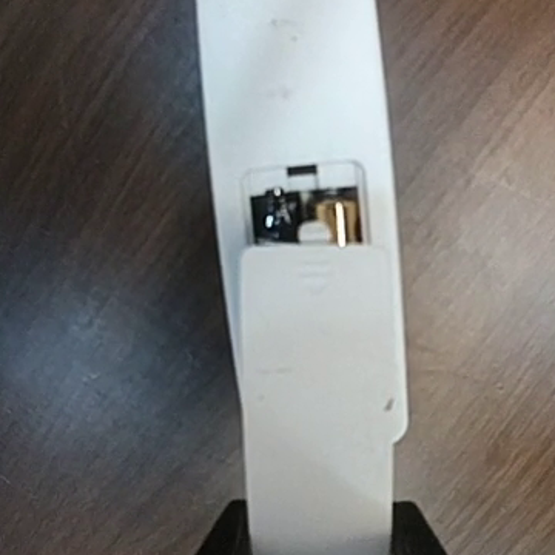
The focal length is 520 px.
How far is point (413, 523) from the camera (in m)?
0.081
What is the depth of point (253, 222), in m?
0.099
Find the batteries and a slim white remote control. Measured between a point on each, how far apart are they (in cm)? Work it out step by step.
Batteries: at (338, 219), depth ≈ 10.0 cm
Slim white remote control: at (287, 56), depth ≈ 9.4 cm
Offset across the image ≈ 3.2 cm
Depth offset = 10.0 - 9.4 = 0.6 cm
Straight-line distance = sqrt(offset across the image^2 + depth offset^2) = sqrt(3.2^2 + 0.6^2) = 3.3 cm
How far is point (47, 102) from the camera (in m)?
0.113
